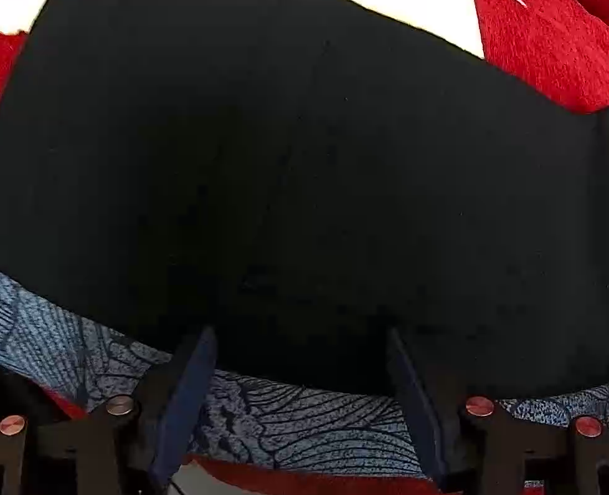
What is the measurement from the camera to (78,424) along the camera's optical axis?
68 mm

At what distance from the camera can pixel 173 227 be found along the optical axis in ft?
0.401

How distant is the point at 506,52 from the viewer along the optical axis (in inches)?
8.52

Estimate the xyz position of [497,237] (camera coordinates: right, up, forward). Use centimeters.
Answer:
(7.9, 0.3, 14.3)

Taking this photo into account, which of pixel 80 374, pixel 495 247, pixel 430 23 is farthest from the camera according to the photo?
pixel 430 23

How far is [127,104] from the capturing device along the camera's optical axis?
0.407 feet

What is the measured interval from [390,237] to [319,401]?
0.062 meters

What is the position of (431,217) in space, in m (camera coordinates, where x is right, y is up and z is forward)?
(0.048, 0.011, 0.139)

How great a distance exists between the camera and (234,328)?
0.123m

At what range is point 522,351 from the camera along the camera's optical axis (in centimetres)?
13.9

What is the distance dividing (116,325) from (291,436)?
0.070m

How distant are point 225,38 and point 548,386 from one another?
8.01 inches

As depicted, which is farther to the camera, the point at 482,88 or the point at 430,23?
the point at 430,23

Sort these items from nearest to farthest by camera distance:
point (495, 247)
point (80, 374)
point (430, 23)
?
point (80, 374) < point (495, 247) < point (430, 23)

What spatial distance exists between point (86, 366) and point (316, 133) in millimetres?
117

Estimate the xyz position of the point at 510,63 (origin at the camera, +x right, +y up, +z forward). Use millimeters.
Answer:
(141, 123, 212)

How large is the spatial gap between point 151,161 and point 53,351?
77mm

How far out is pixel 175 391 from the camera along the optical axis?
0.081 metres

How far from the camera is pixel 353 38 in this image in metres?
0.145

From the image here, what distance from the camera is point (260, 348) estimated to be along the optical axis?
4.86 inches

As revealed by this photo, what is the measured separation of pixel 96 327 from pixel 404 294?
10.7 cm

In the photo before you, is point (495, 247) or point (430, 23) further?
point (430, 23)
